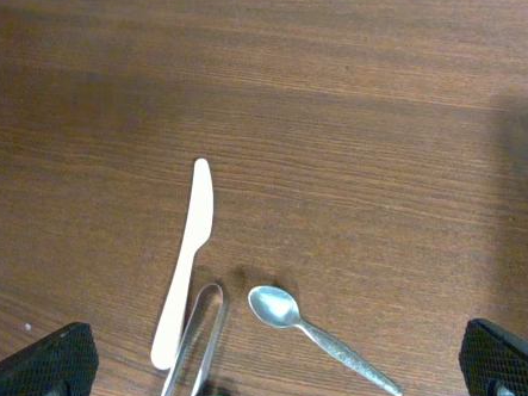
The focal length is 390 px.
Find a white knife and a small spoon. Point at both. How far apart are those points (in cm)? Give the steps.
White knife: pixel (202, 193), depth ~ 34.5 cm
Small spoon: pixel (273, 304), depth ~ 30.6 cm
Gap across the image ~ 11.0 cm
Depth gap = 34.5 - 30.6 = 3.9 cm
Total distance = sqrt(gap across the image**2 + depth gap**2) = sqrt(11.0**2 + 3.9**2) = 11.7 cm
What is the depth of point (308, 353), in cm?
29.9
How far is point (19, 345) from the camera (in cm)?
32.9
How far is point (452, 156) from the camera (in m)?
0.329
